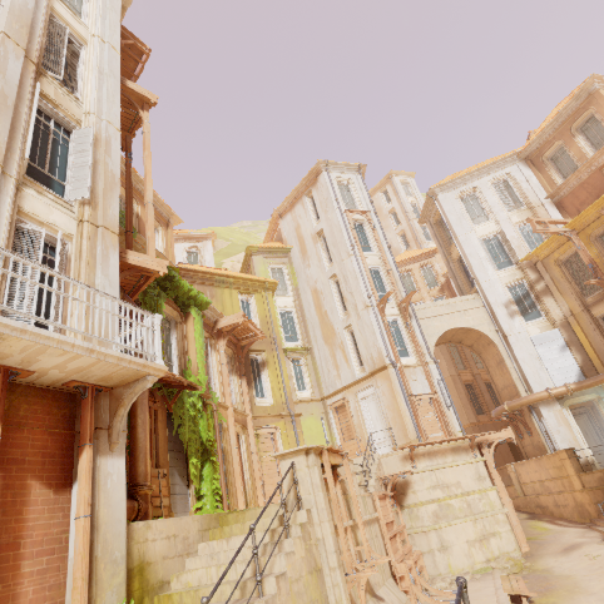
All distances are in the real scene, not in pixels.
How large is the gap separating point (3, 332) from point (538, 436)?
1010 inches

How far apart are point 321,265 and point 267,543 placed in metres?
22.4

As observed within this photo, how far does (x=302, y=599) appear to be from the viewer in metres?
6.85

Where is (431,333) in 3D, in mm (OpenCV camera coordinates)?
(8097, 2056, 25818)

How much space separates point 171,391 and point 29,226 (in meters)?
7.47

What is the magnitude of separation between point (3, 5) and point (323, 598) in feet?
48.9

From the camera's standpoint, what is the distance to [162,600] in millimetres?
6744

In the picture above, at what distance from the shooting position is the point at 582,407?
24.6 m

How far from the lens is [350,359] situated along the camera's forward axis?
2501 cm

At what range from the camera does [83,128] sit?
10.3 meters

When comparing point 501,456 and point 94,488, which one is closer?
point 94,488

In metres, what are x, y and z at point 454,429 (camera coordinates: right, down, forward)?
(8.01, 6.79, 21.69)

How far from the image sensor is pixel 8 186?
7.41m

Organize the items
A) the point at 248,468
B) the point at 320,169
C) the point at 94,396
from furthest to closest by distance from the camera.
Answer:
the point at 320,169, the point at 248,468, the point at 94,396

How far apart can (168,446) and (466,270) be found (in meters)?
24.1

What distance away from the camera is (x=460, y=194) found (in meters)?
30.2

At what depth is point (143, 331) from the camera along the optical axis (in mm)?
7830

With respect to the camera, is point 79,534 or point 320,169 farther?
point 320,169

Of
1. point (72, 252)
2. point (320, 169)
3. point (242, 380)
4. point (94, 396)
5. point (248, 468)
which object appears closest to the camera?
point (94, 396)

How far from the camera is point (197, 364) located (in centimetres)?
1585

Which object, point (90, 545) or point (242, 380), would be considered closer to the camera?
point (90, 545)

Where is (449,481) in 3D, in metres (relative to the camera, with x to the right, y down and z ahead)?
(6.44, 7.97, 17.98)

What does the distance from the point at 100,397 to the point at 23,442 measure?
140cm
